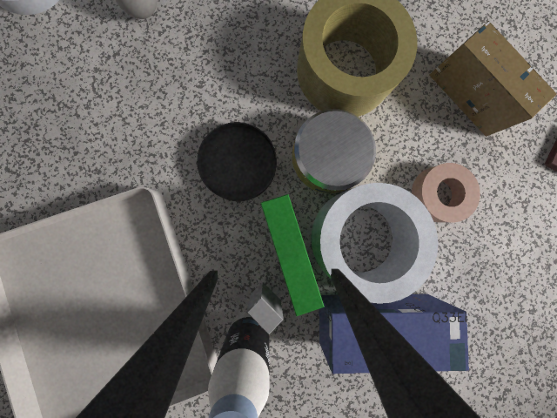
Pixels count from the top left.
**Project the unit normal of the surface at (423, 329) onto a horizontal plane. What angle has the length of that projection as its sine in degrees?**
~0°

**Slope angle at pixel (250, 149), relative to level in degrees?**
~0°

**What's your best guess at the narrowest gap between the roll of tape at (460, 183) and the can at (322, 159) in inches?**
~2.4 inches

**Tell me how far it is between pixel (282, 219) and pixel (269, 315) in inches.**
~3.4 inches

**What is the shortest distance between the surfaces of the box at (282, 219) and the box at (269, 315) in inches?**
~0.5 inches

